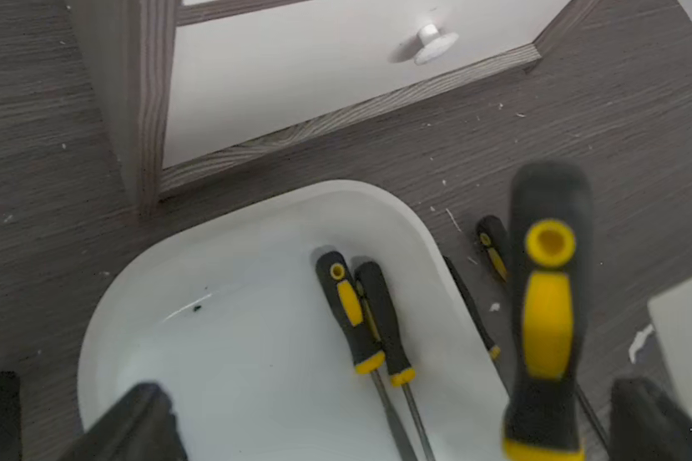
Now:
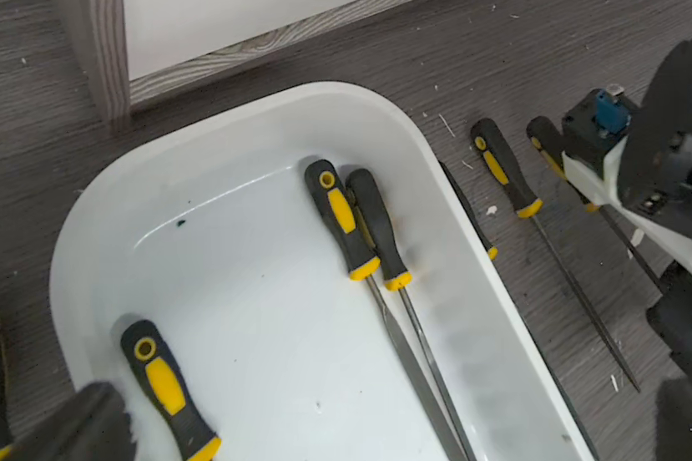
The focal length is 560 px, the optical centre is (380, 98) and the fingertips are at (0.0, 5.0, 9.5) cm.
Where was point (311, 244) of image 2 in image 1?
[319, 335]
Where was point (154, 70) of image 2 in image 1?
[183, 161]
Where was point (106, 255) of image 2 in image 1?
[129, 338]
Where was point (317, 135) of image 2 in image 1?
[330, 228]
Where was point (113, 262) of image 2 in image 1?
[134, 345]
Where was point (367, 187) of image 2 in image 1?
[375, 280]
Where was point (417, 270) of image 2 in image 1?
[420, 366]
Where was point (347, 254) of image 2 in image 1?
[354, 347]
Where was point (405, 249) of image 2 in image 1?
[408, 344]
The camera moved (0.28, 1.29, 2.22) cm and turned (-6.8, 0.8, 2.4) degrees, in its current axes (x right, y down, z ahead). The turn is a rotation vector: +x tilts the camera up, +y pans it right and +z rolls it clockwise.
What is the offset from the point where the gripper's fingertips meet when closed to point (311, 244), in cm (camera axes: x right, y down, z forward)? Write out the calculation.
In image 1: (319, 335)
Lens distortion: small, but non-square pixels can throw off triangulation
Depth: about 28.8 cm
Right of the camera: about -3.6 cm
Down from the camera: about 7.0 cm
From the fingertips = (right, down, depth) - fingertips = (-3.6, 7.0, 28.8) - (0.0, 5.0, 9.5) = (-3.6, 2.0, 19.3) cm
Would closing now pinch that exact spot? no
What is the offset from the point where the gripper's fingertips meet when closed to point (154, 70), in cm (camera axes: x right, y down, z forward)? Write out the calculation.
In image 1: (183, 161)
Lens distortion: small, but non-square pixels can throw off triangulation
Depth: about 27.2 cm
Right of the camera = (x - centre x) * depth / focal length = (154 - 380) * 27.2 / 560 = -11.0 cm
Down from the camera = (y - centre y) * depth / focal length = (70 - 98) * 27.2 / 560 = -1.4 cm
From the fingertips = (right, down, depth) - fingertips = (-11.0, -1.4, 27.2) - (0.0, 5.0, 9.5) = (-11.0, -6.4, 17.7) cm
Would closing now pinch that exact spot? no
